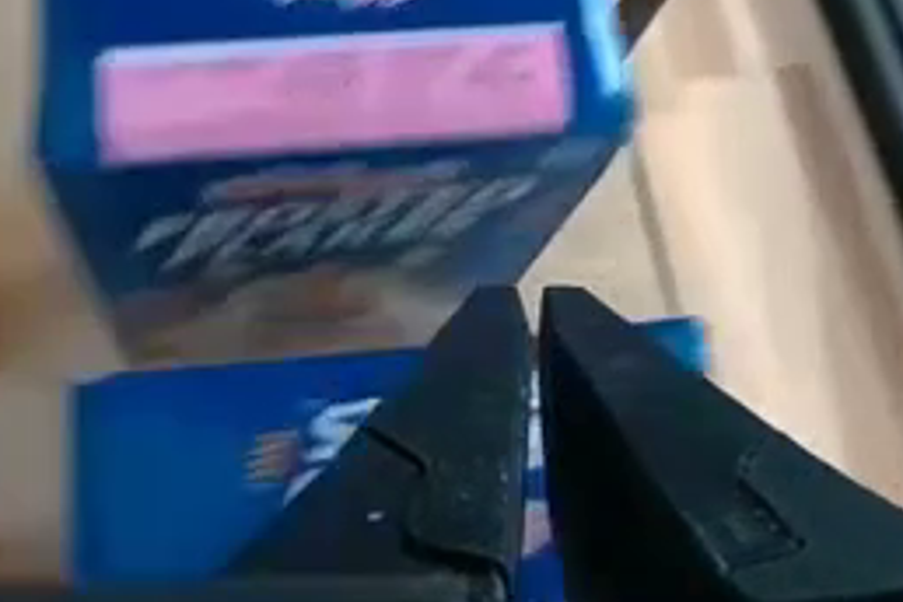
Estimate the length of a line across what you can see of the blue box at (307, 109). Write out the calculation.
True size: about 7.1 cm
Edge pixels: (39, 122), (633, 94)
Size in the image = sqrt((633 - 39)^2 + (122 - 94)^2) = 595 px
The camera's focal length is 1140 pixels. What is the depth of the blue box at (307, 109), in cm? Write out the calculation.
Distance from the camera = focal length * true size / size in the image = 1140 * 7.1 / 595 = 13.6 cm
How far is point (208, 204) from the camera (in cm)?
14.5
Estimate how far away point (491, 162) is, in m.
0.15
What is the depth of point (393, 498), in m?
0.07
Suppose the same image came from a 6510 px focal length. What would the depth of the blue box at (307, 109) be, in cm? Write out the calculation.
Distance from the camera = focal length * true size / size in the image = 6510 * 7.1 / 595 = 77.7 cm
